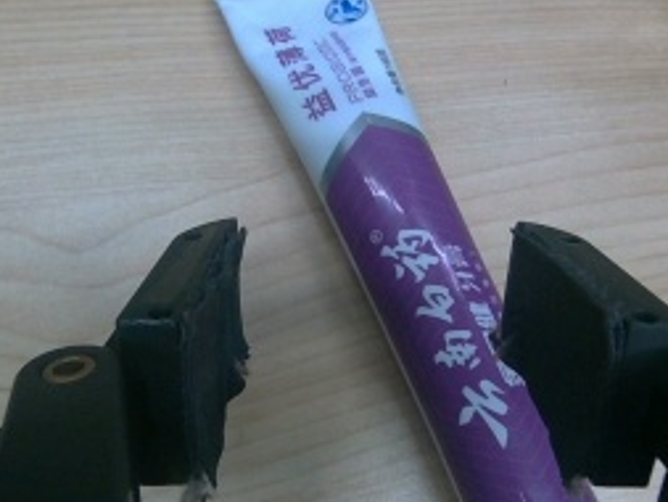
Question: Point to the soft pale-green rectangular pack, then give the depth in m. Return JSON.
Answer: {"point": null, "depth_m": null}

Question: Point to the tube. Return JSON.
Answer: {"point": [410, 260]}

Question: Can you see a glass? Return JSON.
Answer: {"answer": false}

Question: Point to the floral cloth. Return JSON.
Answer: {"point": null}

